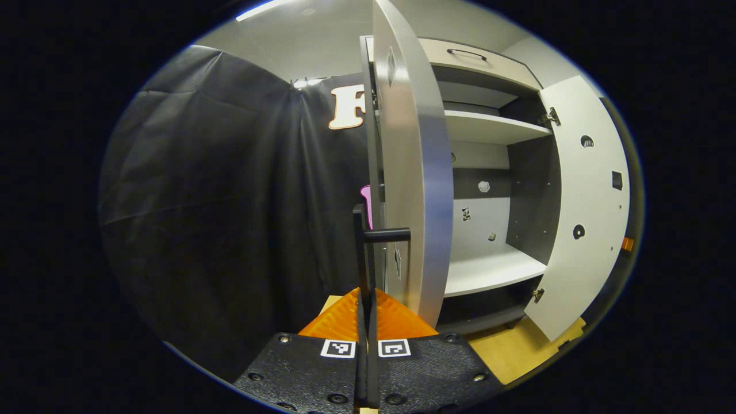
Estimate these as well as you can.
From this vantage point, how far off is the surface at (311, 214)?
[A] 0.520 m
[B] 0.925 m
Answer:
B
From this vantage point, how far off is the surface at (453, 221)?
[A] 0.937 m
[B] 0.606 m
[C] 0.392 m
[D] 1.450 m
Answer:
B
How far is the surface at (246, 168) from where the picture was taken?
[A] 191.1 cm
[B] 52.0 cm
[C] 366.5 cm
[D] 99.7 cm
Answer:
B
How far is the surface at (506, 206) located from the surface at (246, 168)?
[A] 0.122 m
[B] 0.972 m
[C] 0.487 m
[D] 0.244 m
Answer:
B
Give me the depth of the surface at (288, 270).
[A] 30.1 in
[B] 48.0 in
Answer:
A
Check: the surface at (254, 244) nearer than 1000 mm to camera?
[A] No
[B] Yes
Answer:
B
